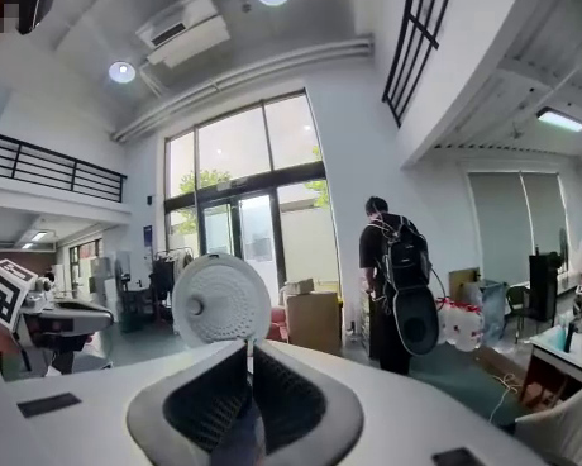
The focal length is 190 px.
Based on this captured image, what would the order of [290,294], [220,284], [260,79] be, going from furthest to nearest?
[260,79], [290,294], [220,284]

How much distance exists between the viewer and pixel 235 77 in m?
3.209

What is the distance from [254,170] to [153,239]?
2615mm

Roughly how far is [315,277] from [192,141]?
406.1 cm

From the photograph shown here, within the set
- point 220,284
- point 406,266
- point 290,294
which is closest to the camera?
point 220,284

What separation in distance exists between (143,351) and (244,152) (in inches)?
156.76

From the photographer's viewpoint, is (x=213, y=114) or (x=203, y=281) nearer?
(x=203, y=281)

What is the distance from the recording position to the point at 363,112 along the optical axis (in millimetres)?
3113

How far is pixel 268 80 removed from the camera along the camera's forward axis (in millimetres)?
3440

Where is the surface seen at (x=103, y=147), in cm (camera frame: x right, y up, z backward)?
(-449.5, 228.4, -315.3)

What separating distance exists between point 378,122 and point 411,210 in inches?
62.14

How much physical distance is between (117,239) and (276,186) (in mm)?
4238

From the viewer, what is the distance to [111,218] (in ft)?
10.574

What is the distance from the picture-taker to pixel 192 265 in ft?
1.435

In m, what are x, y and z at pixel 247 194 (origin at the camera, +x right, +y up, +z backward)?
(-0.814, 0.747, -3.558)

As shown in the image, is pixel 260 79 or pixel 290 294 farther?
pixel 260 79

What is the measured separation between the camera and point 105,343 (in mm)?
1933

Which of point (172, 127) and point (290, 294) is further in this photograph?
point (172, 127)

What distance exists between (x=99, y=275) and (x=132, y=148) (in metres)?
3.459

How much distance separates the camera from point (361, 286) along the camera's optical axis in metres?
2.599

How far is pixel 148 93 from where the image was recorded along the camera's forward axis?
340.7cm

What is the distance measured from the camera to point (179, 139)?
4.017m

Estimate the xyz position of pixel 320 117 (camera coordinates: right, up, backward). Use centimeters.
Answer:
(59.4, 207.9, -326.1)
